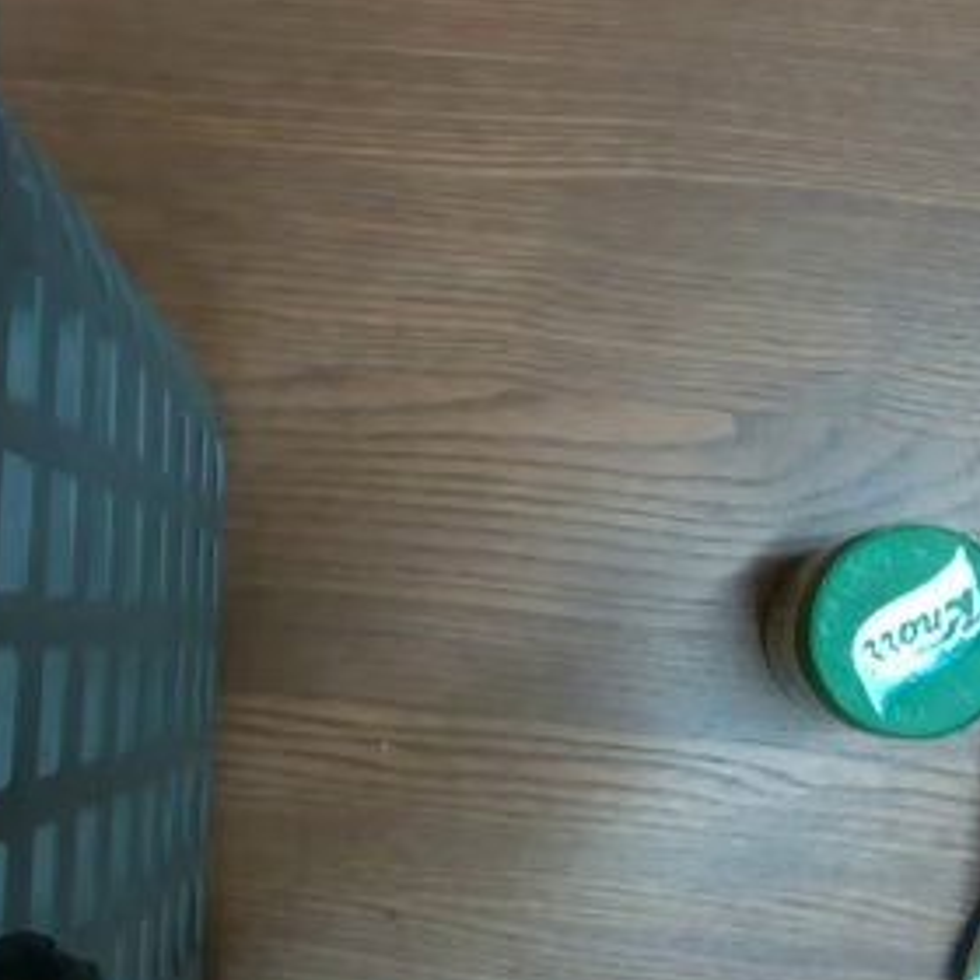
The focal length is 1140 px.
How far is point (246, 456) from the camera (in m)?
0.422
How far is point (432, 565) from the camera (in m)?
0.422
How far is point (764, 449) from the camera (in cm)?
42.7
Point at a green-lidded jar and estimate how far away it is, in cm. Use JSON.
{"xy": [894, 621], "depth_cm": 33.6}
